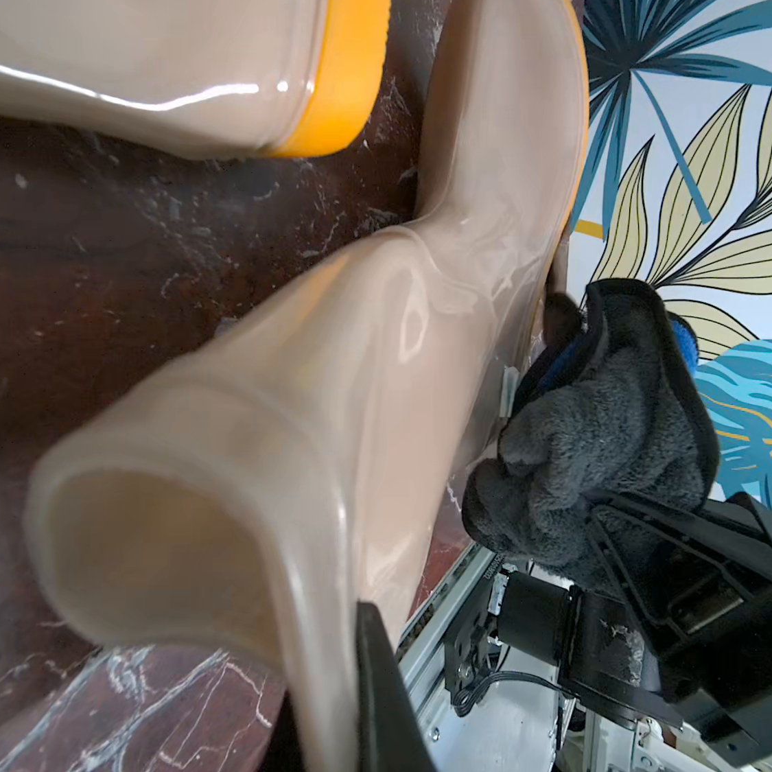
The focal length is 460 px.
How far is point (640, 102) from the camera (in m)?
0.563
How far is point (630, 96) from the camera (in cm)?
56.8
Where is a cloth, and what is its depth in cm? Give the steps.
Pixel: (607, 425)
Edges: (545, 568), (677, 319)
Span in the image = sqrt((677 - 545)**2 + (568 - 319)**2) = 282 px
True span ~ 13.4 cm
Distance = focal length * true span / span in the image = 460 * 13.4 / 282 = 21.9 cm
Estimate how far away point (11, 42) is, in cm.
8.6
